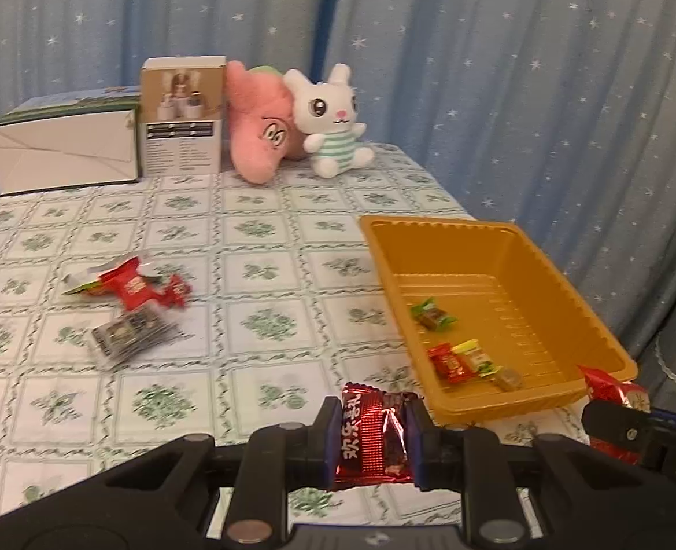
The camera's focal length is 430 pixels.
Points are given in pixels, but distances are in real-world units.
As the crow flies, the spot at (494,423) to the spot at (564,53) is 85.0 centimeters.
The distance from the camera to the spot at (171,292) is 40.8 centimeters.
The photo places the spot at (494,423) at a depth of 33.9 centimeters.
